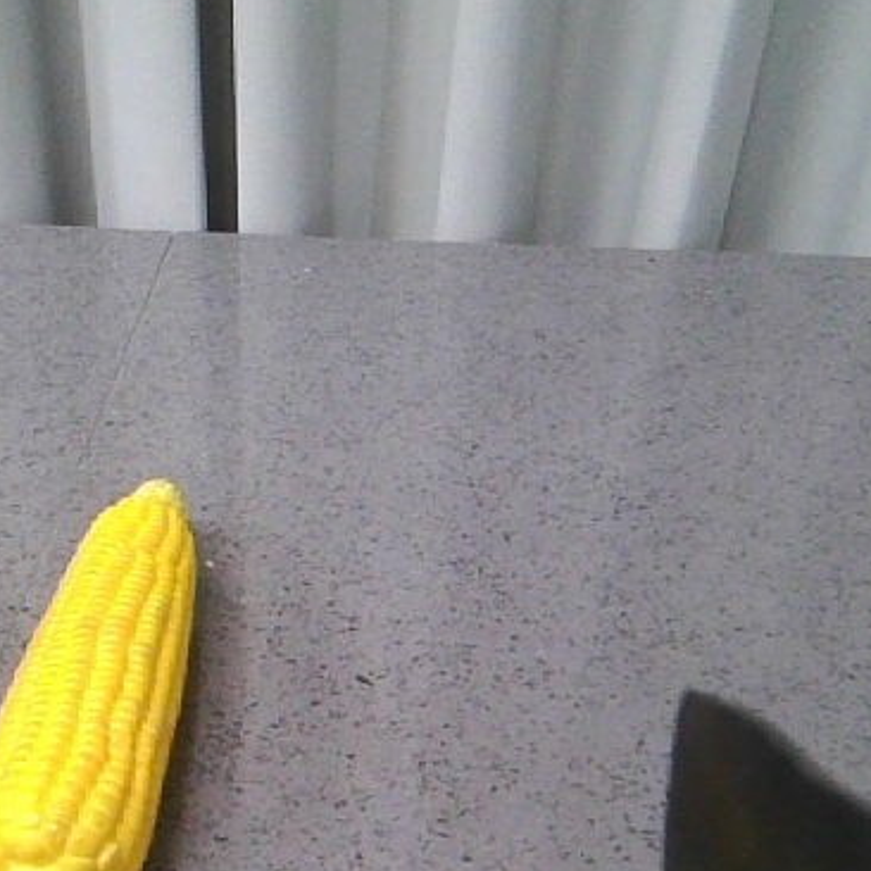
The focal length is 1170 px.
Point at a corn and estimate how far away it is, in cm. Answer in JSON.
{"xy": [60, 807], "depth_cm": 28.8}
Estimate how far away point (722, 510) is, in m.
0.468
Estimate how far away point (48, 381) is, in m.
0.547
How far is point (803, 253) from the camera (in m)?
0.692
